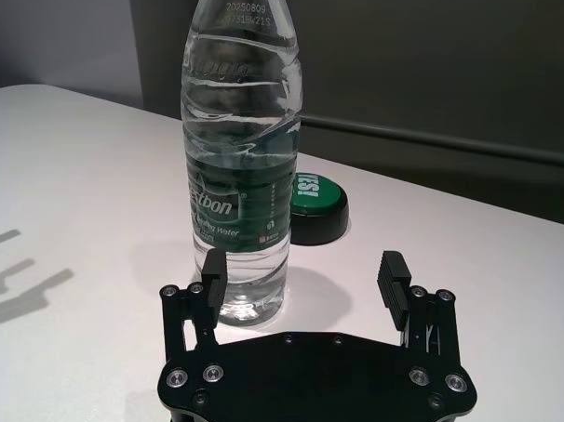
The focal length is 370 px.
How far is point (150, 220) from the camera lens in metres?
0.36

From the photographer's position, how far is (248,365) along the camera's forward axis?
10.3 cm

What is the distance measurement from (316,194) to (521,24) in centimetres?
66.1

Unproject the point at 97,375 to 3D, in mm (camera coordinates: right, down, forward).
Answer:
(-112, 100, 218)

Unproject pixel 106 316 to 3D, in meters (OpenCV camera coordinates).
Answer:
(-0.124, 0.075, 0.257)

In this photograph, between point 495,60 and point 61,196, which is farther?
point 495,60

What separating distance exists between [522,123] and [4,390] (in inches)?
37.33

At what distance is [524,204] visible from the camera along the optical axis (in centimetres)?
86.6

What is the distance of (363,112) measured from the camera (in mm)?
896

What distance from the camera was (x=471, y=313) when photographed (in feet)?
0.93

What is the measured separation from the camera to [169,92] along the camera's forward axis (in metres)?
0.73

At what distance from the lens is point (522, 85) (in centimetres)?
75.7

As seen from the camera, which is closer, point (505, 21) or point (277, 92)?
point (277, 92)

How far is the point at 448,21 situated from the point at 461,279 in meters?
0.64

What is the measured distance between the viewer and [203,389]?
0.10m

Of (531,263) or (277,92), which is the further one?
(531,263)

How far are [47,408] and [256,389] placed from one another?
0.17 m
